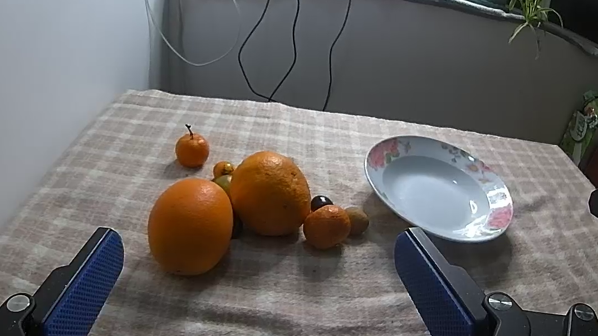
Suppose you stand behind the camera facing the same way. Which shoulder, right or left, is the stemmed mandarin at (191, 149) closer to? Left
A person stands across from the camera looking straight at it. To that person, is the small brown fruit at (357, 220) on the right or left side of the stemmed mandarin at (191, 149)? Left
